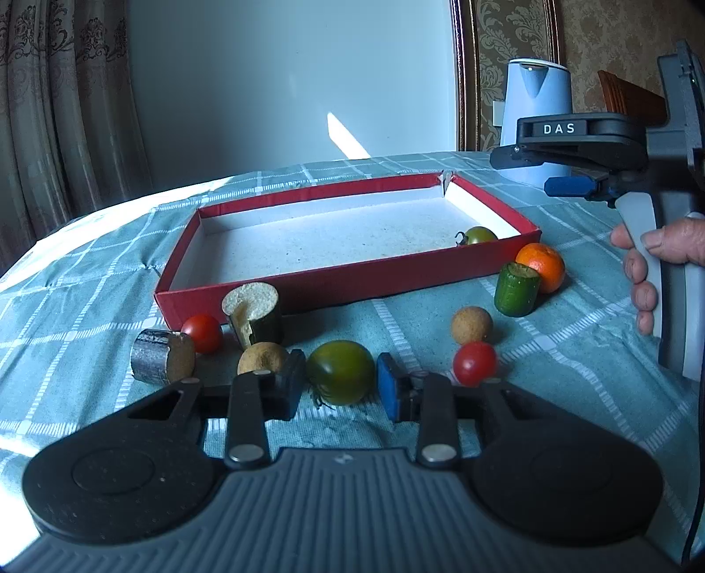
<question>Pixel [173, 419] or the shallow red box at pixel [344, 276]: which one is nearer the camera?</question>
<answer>pixel [173, 419]</answer>
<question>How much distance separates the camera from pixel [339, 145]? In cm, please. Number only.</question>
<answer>107.9</answer>
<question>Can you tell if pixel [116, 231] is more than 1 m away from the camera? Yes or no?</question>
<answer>No.</answer>
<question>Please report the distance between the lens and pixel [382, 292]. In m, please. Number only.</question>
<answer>0.232</answer>
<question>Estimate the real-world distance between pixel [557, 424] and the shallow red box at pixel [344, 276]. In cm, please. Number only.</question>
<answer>16.6</answer>
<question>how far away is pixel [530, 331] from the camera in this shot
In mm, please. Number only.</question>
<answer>190</answer>
